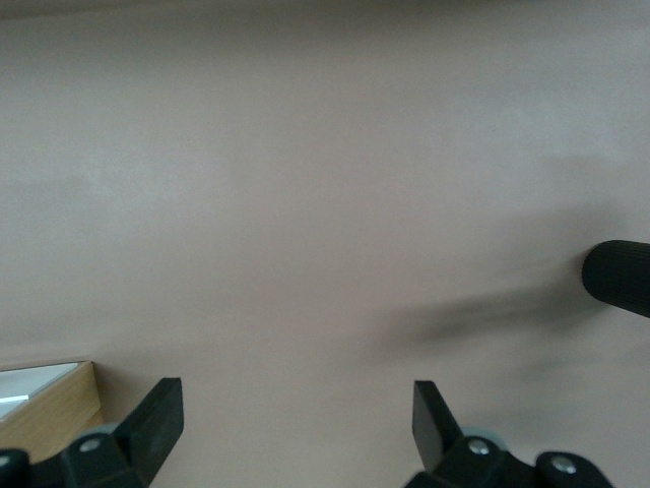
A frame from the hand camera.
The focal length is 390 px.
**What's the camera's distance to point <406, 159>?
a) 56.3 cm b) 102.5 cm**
a

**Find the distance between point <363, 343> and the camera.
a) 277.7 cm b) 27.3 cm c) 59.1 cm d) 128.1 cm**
c

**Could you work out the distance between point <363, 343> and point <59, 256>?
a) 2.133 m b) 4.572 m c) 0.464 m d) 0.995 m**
c

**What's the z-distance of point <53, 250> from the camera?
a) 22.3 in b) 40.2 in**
a

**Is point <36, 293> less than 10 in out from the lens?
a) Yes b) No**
b

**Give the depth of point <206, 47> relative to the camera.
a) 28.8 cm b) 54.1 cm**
b

